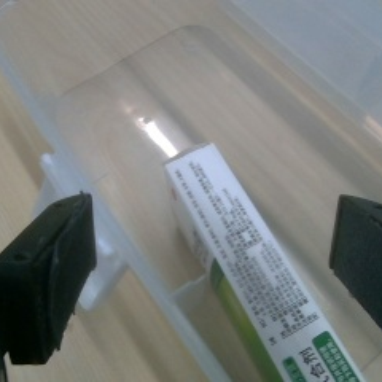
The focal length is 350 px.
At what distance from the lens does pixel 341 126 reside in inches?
11.12

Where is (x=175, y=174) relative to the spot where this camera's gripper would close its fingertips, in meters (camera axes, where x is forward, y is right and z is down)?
(0.049, -0.013, -0.014)

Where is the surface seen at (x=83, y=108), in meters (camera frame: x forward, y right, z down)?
(0.295, -0.093, -0.071)

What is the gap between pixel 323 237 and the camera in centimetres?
24.6

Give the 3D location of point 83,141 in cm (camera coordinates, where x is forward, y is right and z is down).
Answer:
(28.2, -8.9, -4.1)

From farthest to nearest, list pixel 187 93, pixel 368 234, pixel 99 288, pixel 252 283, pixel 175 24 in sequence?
pixel 175 24 > pixel 187 93 > pixel 99 288 > pixel 252 283 > pixel 368 234

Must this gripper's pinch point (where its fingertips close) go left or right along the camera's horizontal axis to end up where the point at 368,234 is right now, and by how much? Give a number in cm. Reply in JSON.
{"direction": "right", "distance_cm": 3.8}

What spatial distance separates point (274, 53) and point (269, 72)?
23 mm

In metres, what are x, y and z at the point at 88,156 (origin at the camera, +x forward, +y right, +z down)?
(0.276, -0.083, -0.028)

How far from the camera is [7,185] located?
0.268 metres

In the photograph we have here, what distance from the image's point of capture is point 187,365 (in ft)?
0.705

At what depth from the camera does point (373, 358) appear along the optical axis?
0.705 ft

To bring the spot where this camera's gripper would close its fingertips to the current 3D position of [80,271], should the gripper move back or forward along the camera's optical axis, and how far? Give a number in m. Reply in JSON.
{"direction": "back", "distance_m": 0.025}

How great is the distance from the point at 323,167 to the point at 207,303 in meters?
0.135

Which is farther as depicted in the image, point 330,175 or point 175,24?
point 175,24

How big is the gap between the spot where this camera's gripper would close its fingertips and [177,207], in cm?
6.9

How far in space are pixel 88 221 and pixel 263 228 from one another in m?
0.083

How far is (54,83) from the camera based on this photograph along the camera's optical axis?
30.7 centimetres

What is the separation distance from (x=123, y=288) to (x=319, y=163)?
0.568 feet

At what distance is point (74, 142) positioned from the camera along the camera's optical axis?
28.2cm

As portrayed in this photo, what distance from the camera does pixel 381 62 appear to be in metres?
0.308

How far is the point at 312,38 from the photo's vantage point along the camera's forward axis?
0.321 metres

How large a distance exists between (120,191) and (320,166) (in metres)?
0.155

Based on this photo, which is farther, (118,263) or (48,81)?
(48,81)

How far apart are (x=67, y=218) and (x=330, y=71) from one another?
292mm

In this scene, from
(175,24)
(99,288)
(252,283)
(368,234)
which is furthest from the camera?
(175,24)

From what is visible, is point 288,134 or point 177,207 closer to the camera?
point 177,207
